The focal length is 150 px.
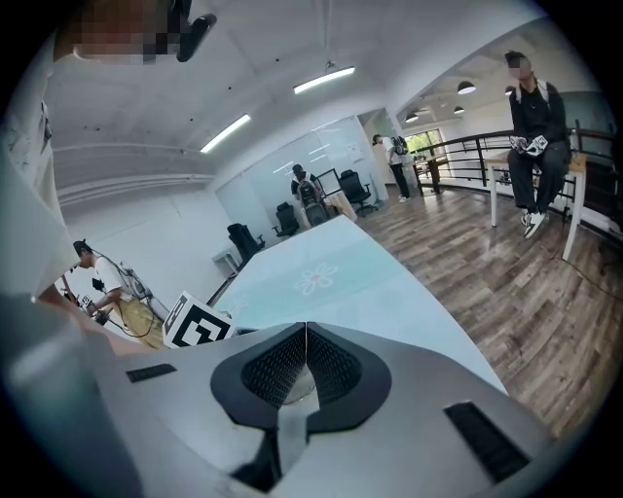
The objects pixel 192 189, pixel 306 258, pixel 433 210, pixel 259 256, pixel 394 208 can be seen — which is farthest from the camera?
pixel 192 189

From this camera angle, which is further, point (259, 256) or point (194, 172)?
point (194, 172)

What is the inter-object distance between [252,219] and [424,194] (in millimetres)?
4139

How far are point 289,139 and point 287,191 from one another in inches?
49.38

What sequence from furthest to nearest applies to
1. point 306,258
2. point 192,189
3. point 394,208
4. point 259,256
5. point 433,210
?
point 192,189, point 394,208, point 433,210, point 259,256, point 306,258

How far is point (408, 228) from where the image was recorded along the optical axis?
6.023 ft

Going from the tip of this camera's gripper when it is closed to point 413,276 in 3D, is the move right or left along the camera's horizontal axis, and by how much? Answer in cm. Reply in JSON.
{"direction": "right", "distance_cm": 24.7}

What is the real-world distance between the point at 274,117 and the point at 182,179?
8.290ft

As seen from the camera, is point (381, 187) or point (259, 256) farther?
point (381, 187)

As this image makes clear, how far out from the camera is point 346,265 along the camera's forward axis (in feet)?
1.566

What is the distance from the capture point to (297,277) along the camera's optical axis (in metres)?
0.551

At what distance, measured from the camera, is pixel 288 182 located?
132.37 inches

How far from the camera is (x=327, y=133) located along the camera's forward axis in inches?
115.30

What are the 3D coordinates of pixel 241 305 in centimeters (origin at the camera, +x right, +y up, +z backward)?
(-27.4, -22.9, -53.9)

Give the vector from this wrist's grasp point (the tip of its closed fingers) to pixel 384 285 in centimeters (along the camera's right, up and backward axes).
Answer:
(18.4, -3.4, -21.6)

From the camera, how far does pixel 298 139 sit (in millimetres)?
2994

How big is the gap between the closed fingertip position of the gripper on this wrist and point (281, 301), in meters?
0.384

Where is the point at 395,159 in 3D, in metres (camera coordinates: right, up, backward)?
(1.756, 1.854, -2.504)

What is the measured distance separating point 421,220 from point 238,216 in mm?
4025

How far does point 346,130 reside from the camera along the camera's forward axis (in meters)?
2.881

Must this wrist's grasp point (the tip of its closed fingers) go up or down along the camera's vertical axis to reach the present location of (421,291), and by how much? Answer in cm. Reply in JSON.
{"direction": "down", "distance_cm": 3.4}

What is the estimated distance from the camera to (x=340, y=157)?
3.115 metres

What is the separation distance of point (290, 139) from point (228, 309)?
3748mm

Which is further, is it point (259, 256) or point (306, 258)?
point (259, 256)

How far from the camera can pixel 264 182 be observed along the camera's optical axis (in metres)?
3.375

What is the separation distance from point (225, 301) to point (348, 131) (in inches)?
157.58

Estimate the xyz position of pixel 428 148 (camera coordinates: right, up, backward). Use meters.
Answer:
(2.586, 2.202, -2.316)
